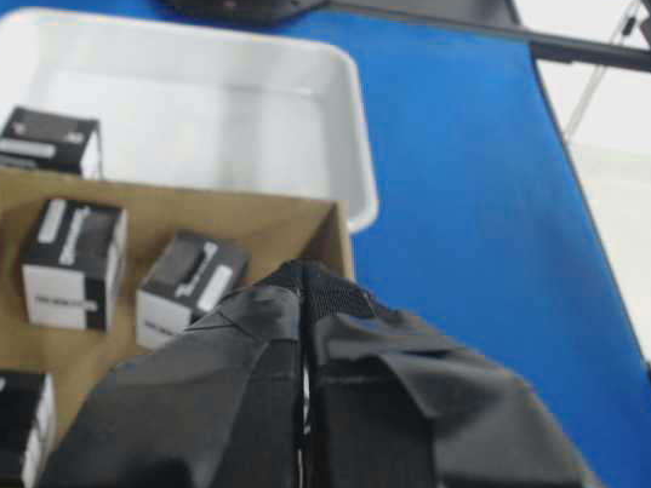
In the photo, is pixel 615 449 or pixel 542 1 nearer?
pixel 615 449

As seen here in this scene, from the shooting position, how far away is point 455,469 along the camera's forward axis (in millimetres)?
72

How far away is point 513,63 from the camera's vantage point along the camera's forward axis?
74.4 cm

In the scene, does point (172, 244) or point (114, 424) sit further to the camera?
point (172, 244)

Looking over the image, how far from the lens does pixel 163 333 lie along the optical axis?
1.450 ft

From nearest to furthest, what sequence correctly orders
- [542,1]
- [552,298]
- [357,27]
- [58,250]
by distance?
1. [58,250]
2. [552,298]
3. [357,27]
4. [542,1]

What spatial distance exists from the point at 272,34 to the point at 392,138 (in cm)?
15.2

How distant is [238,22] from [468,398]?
0.642 meters

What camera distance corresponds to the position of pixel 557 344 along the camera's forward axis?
0.510 metres

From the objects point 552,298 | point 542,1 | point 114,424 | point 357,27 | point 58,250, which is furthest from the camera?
point 542,1

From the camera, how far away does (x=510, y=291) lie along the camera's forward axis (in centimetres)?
53.8

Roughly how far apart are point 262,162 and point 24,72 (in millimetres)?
200

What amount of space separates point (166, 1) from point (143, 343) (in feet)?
1.150

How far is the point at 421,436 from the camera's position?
0.080 metres

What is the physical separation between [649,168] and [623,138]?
0.243m

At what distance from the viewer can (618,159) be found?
203.6 centimetres

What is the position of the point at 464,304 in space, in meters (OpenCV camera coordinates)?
(0.094, 0.041, 0.521)

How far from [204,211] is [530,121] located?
1.114ft

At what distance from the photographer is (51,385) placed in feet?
1.292

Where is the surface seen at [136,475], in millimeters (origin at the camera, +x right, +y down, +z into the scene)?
(-18, 21, 71)

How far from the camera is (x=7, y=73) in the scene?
0.569 meters

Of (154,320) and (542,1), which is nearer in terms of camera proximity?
(154,320)

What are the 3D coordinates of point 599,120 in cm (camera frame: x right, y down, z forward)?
(63.6, -28.7, 180.0)
